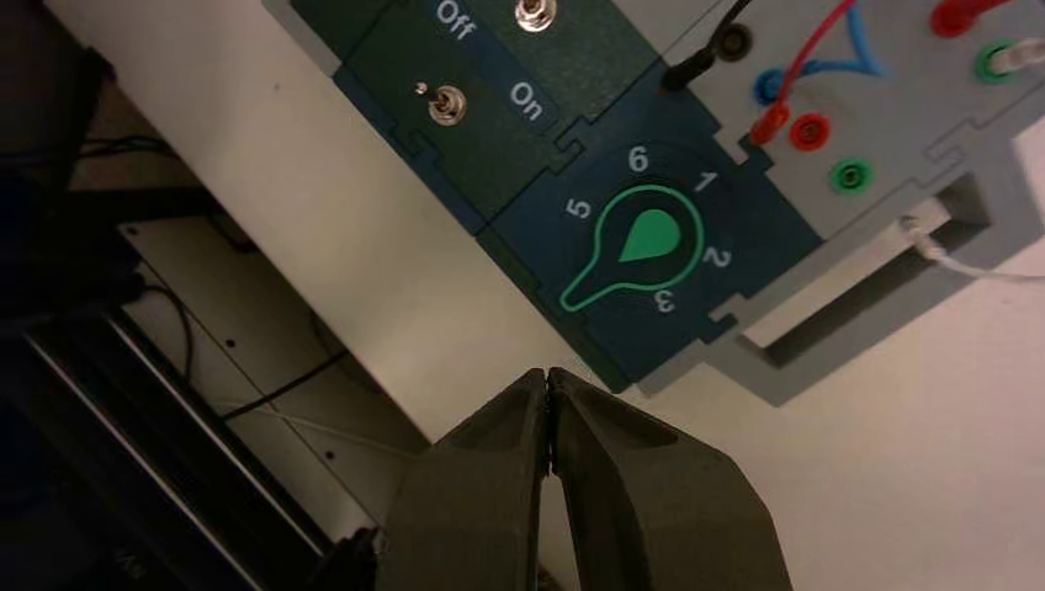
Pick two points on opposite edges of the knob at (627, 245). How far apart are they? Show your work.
True size ≈ 3.8 cm
Edge pixels: (615, 197), (638, 290)
Apparent size = sqrt((638 - 615)^2 + (290 - 197)^2) = 96 px
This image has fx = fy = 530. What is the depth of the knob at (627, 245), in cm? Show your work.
Depth = focal length * true size / apparent size = 530 * 3.8 / 96 = 21.0 cm
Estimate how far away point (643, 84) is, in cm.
21.1
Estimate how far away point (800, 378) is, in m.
0.223
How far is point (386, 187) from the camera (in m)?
0.340
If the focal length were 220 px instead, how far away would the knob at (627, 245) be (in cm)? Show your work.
Depth = focal length * true size / apparent size = 220 * 3.8 / 96 = 8.7 cm
